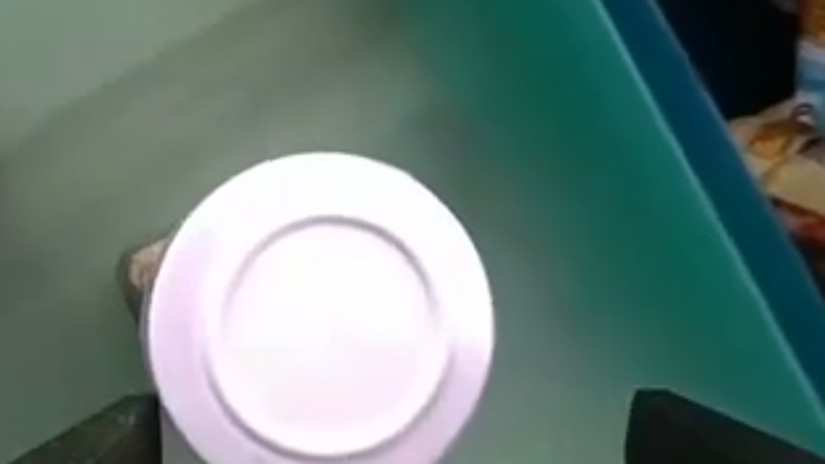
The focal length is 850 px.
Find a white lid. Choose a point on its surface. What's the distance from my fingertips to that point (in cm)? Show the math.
Where the fingertips would meet: at (398, 427), depth ≈ 11.0 cm
White lid: at (320, 305), depth ≈ 11.0 cm
Forward = object depth - fingertip depth = 11.0 - 11.0 = 0.0 cm
Right of the fingertips ≈ -1.0 cm
Down from the fingertips ≈ -1.6 cm
Straight-line distance = √(forward² + right² + down²) = √(0.0² + (-1.0)² + (-1.6)²) = 1.9 cm
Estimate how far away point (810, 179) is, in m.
0.207
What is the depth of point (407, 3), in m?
0.220
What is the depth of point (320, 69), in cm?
21.6
